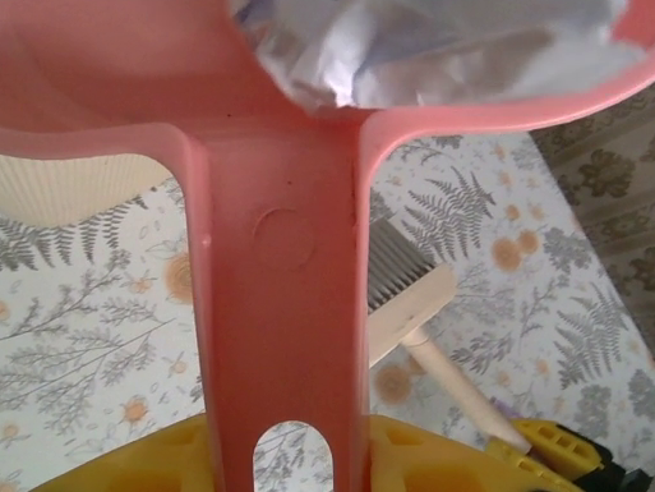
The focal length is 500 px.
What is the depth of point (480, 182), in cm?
58.9
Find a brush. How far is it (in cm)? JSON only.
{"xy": [410, 289], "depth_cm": 40.4}
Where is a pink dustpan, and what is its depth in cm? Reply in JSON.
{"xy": [36, 53], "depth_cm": 10.0}
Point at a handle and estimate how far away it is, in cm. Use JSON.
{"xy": [427, 353], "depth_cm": 37.8}
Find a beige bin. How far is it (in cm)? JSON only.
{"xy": [46, 193], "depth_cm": 32.8}
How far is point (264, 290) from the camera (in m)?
0.072
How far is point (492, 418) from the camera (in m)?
0.357
